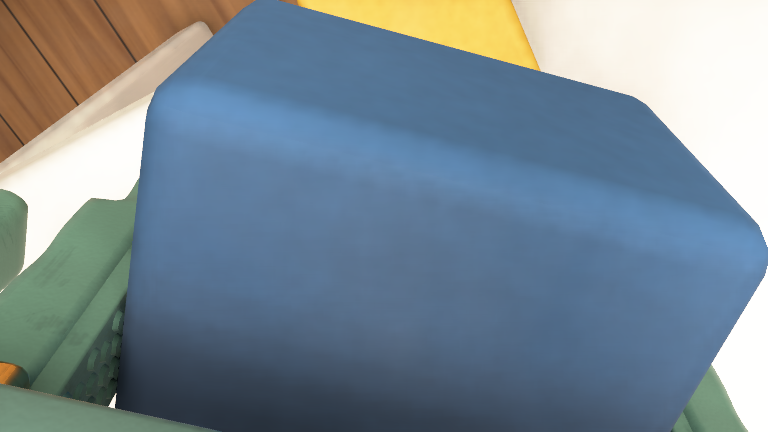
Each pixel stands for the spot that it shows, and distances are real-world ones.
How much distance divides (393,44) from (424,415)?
0.198ft

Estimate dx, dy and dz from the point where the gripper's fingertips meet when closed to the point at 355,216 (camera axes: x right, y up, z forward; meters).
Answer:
(-0.006, 0.005, -0.069)

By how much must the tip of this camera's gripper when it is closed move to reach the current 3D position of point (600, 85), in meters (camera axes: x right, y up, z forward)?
(0.108, 0.072, 0.207)

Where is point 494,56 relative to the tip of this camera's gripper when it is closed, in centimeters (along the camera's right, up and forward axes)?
(4.4, 7.2, 14.3)

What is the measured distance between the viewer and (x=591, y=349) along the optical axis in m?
0.091

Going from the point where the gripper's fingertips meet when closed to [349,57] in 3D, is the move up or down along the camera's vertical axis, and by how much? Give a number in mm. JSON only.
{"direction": "up", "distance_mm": 29}

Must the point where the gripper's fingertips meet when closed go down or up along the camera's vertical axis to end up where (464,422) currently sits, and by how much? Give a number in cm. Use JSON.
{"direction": "down", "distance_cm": 2.4}

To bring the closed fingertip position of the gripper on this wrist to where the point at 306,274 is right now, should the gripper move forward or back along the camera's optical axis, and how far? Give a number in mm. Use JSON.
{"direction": "back", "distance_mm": 65}

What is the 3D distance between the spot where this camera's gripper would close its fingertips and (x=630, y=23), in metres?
0.247

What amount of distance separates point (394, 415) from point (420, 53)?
2.31 inches

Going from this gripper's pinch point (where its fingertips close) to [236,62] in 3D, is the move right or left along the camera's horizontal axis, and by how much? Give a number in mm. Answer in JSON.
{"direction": "left", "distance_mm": 21}

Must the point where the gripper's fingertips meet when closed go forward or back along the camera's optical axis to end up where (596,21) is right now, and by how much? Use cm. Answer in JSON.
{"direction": "forward", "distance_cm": 19.3}

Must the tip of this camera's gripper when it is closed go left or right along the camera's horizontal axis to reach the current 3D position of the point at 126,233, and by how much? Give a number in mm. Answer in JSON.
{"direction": "left", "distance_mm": 42}

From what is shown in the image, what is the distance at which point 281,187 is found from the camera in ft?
0.269

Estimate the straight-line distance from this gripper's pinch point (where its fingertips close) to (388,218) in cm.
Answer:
6.9

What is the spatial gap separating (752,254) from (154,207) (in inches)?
2.86

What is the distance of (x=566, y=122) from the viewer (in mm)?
104

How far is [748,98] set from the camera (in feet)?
1.180

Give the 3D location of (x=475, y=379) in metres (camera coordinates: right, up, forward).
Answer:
(0.012, -0.022, 0.094)

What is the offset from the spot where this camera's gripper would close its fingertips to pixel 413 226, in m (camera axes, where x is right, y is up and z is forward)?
(0.001, 0.004, -0.069)
